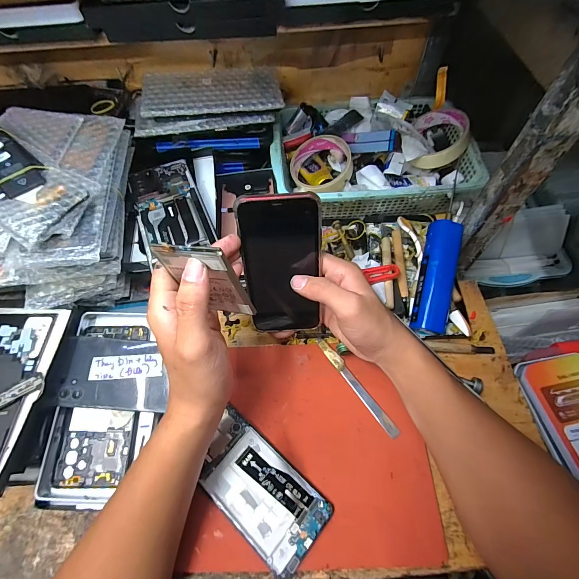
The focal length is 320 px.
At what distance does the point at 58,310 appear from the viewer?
352 millimetres

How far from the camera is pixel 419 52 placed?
0.426 metres

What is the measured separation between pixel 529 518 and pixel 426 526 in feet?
0.288

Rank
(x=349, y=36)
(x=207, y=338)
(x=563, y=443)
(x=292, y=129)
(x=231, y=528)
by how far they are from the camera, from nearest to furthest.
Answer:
(x=207, y=338) → (x=231, y=528) → (x=563, y=443) → (x=349, y=36) → (x=292, y=129)

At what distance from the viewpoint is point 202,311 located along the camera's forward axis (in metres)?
0.224

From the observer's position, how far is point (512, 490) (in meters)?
0.245

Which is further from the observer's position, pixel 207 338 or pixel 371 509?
pixel 371 509

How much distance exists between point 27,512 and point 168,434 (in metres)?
0.204

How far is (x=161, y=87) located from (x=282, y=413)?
1.340 feet

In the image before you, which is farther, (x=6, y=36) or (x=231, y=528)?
(x=6, y=36)

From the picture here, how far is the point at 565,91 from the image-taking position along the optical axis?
0.762 feet

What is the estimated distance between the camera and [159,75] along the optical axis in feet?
1.317

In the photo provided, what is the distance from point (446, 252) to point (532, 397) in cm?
18.8

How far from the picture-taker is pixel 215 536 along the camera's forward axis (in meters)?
0.291

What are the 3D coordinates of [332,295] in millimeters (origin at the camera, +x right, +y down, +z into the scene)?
(38, 6, 285)

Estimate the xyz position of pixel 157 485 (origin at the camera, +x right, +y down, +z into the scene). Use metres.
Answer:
(-0.098, 0.146, 0.238)

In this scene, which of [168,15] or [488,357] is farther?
[488,357]

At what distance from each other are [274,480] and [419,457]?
146 millimetres

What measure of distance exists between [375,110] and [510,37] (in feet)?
0.590

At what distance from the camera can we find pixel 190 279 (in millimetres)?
226

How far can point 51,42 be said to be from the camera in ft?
1.127

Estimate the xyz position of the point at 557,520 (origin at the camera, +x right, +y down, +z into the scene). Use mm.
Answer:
(192, 166, 230)

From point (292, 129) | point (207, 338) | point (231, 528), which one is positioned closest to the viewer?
point (207, 338)
